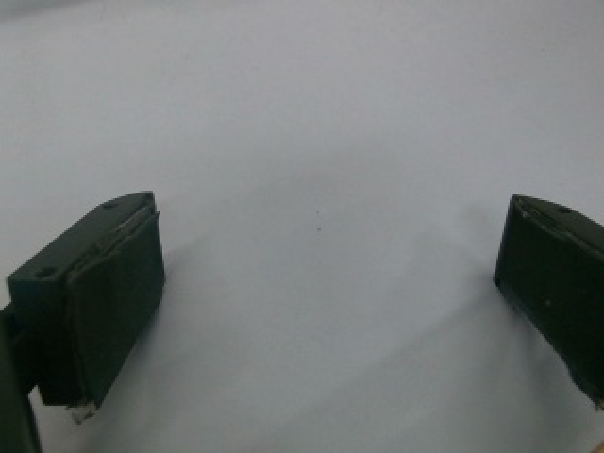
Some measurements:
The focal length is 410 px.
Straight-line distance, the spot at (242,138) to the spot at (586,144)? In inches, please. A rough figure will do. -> 4 in.
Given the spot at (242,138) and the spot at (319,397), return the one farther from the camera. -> The spot at (242,138).
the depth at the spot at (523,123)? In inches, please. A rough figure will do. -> 5 in.
